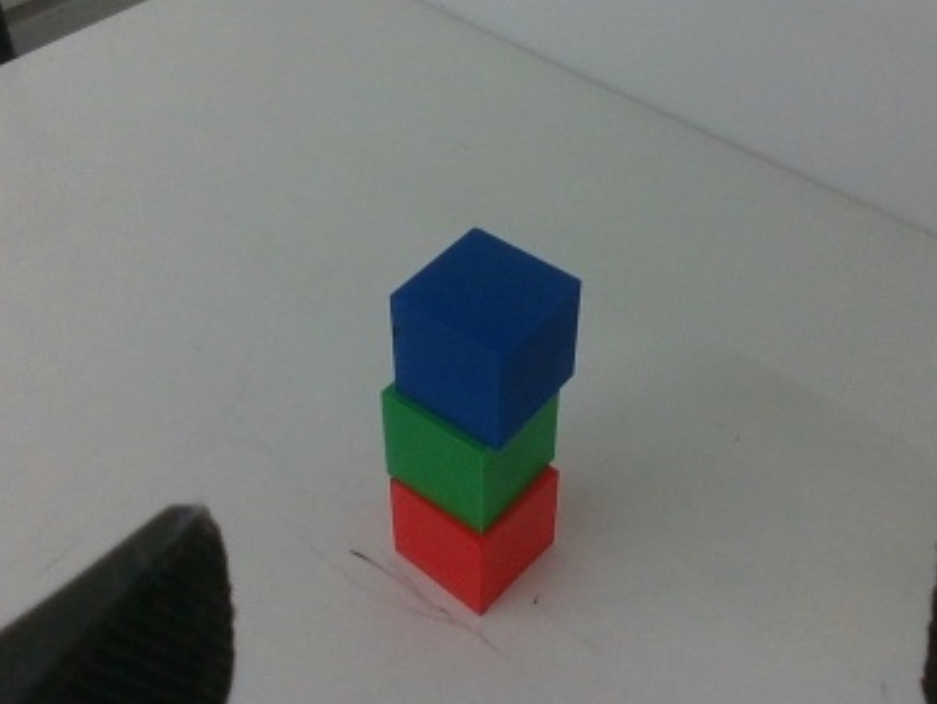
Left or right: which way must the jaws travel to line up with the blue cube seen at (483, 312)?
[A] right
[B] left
B
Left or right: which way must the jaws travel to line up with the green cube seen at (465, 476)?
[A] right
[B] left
B
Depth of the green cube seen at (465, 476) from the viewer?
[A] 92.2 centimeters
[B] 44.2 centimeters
B
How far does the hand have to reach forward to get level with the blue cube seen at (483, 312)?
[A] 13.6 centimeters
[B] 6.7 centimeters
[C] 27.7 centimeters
C
